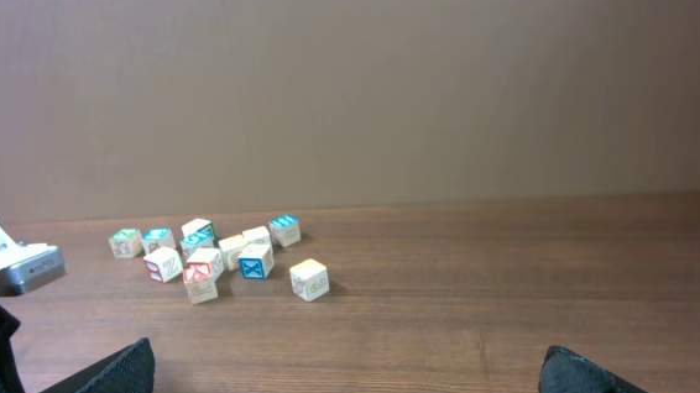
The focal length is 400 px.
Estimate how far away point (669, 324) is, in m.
0.344
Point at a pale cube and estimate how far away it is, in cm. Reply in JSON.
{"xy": [231, 245], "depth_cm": 48.6}
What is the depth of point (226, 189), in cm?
64.9
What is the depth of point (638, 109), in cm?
53.3
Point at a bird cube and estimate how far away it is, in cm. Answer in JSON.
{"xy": [256, 260], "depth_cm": 45.8}
